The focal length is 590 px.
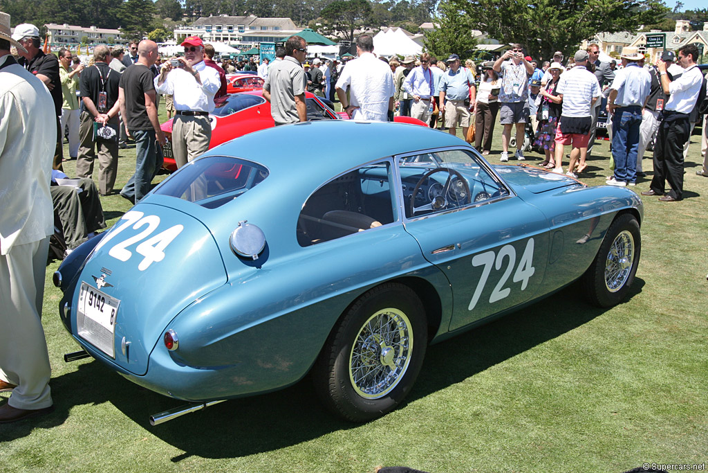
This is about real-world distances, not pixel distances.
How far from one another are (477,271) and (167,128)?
285 inches

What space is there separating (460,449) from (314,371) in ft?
2.77

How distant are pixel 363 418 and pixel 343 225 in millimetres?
1057

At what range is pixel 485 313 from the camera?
385 cm

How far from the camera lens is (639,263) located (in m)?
6.11

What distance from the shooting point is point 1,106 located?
9.64 feet

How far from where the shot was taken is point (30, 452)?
9.66ft

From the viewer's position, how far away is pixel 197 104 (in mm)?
7090

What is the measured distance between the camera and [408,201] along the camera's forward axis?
3594mm

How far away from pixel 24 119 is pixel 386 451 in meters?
2.49

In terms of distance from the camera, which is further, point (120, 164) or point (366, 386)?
point (120, 164)

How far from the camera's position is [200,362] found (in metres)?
2.64

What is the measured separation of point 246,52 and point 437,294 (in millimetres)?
56444

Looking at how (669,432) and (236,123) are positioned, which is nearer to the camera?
(669,432)

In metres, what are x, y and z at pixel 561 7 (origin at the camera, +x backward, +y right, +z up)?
(-46.59, 16.27, 17.93)

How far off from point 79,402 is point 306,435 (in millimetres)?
1365

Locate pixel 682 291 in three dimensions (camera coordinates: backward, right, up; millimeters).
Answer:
(-5312, 2939, -489)

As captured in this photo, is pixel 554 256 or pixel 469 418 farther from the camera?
pixel 554 256

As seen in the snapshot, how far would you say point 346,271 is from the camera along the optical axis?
3.01 metres

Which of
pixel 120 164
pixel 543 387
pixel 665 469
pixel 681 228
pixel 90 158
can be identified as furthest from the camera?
pixel 120 164

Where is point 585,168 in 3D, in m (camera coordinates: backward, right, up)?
(-10.76, 4.21, 1.23)

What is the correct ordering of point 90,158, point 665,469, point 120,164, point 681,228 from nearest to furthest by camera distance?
1. point 665,469
2. point 681,228
3. point 90,158
4. point 120,164

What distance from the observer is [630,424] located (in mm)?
3283
